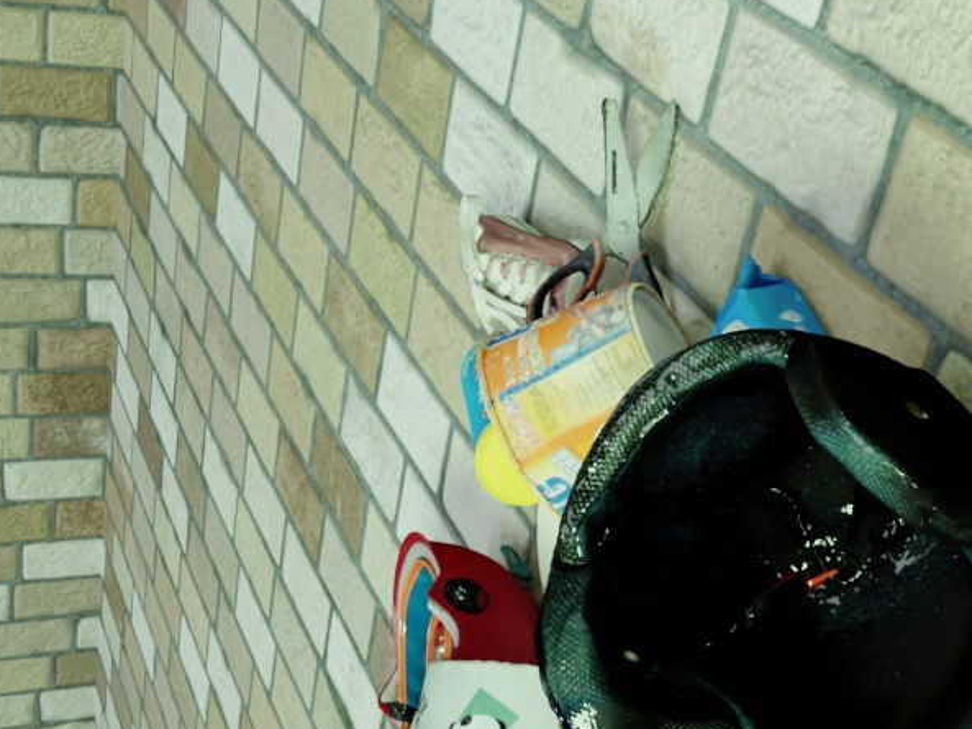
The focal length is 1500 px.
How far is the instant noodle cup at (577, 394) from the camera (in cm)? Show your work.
Edges: (494, 430), (685, 338)
Actual span ~ 14.3 cm
Span in pixels = sqrt((685 - 494)**2 + (430 - 338)**2) = 212 px
Distance = focal length * actual span / span in pixels = 1500 * 14.3 / 212 = 101.2 cm
